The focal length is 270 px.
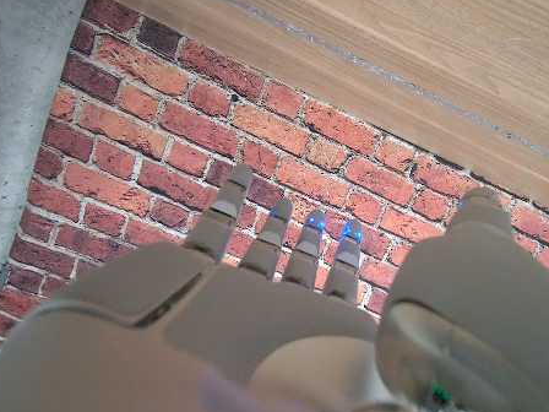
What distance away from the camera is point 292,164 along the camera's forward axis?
2.153 ft

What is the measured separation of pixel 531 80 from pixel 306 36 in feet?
0.896

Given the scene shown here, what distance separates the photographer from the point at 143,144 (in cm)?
69.5

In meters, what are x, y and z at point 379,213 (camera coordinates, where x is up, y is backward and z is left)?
(-0.018, -0.645, -0.264)

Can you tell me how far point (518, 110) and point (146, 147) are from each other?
710mm

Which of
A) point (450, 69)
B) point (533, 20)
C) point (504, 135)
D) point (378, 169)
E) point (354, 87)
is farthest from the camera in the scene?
point (378, 169)

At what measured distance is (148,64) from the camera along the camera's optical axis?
0.670m

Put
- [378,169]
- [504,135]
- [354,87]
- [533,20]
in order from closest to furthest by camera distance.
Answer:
1. [533,20]
2. [504,135]
3. [354,87]
4. [378,169]

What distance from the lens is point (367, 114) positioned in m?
0.579

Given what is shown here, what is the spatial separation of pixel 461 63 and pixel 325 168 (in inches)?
15.45

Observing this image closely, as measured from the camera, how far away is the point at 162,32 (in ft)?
2.155

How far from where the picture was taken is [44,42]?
66.3cm

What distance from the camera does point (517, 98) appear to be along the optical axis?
0.887 ft

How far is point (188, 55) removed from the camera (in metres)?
0.657

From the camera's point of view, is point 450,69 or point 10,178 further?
point 10,178

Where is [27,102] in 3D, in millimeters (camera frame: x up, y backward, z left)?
(199, -680, 507)

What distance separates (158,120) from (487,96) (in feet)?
2.115

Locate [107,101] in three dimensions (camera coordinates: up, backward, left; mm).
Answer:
(215, -692, 363)

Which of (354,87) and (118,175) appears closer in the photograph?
(354,87)

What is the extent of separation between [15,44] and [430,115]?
799mm

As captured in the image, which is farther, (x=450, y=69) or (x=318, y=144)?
(x=318, y=144)

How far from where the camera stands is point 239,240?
0.695 m

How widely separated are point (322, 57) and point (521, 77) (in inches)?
10.30
